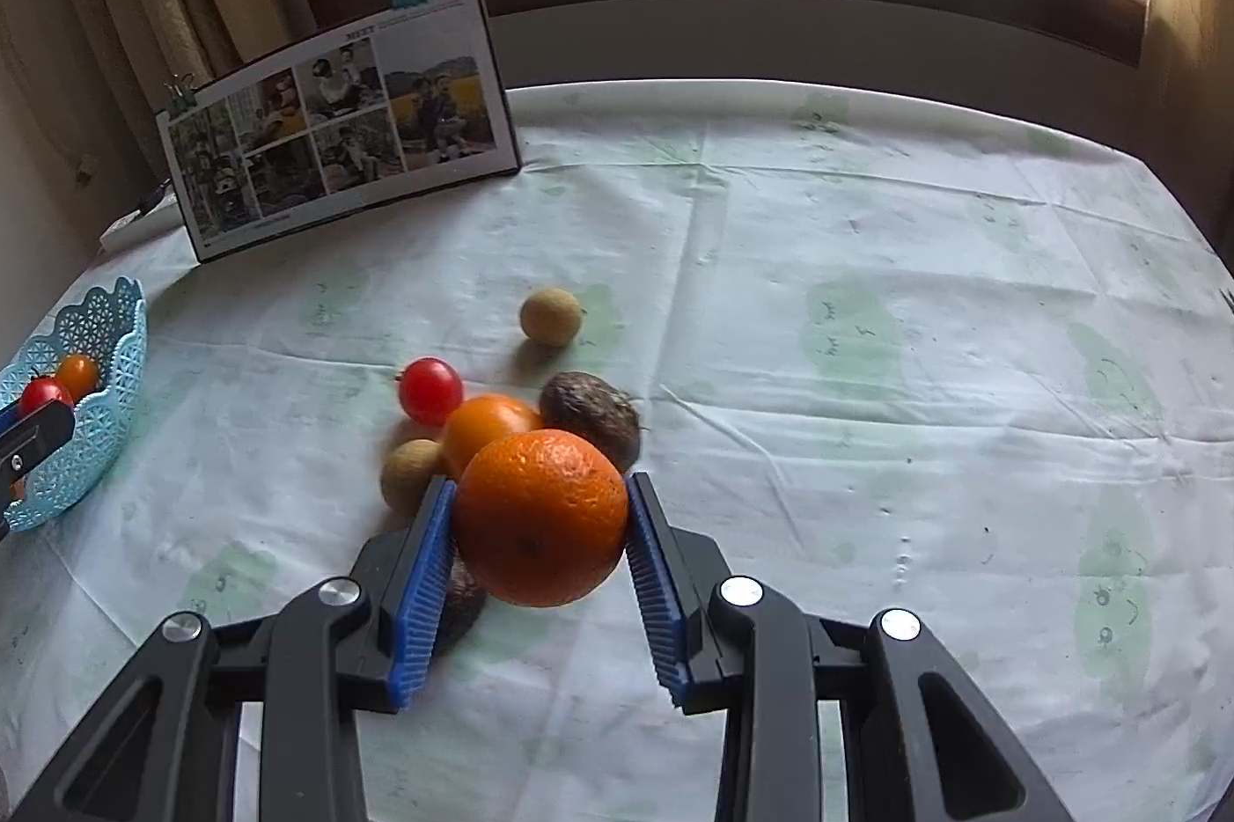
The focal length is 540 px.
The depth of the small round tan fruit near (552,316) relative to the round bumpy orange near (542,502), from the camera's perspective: farther.
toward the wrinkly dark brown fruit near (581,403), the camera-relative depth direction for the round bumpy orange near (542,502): farther
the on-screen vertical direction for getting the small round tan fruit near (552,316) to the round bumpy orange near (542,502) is down
